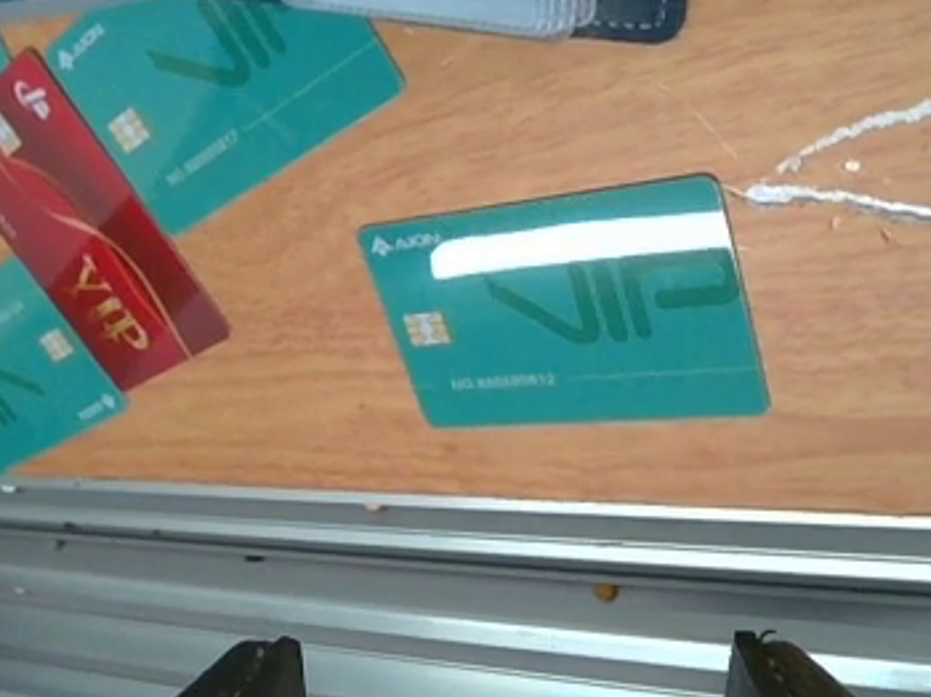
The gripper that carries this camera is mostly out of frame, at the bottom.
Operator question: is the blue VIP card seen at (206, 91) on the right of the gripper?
no
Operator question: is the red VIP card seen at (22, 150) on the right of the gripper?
no
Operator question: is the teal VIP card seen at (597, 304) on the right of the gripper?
yes
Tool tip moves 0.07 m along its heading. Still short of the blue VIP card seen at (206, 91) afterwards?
yes
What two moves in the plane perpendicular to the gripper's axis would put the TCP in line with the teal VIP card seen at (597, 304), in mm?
right by 17 mm and down by 21 mm
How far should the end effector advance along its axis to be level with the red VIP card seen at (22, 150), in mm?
190 mm
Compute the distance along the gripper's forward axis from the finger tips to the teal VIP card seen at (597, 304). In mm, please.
131 mm
